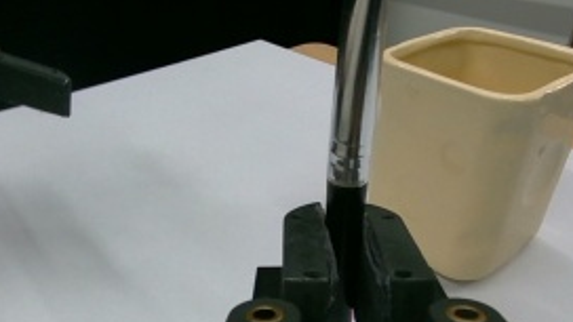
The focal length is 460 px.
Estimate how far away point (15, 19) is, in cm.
89.3
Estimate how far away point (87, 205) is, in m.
0.32
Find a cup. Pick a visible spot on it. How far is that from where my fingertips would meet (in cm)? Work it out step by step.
Where the fingertips would meet: at (336, 240), depth ≈ 11.2 cm
Cup: at (489, 74), depth ≈ 25.6 cm
Forward = object depth - fingertip depth = 25.6 - 11.2 = 14.4 cm
Right of the fingertips ≈ 9.7 cm
Down from the fingertips ≈ -8.5 cm
Total distance = √(forward² + right² + down²) = √(14.4² + 9.7² + (-8.5)²) = 19.3 cm
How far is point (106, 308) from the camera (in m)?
0.24
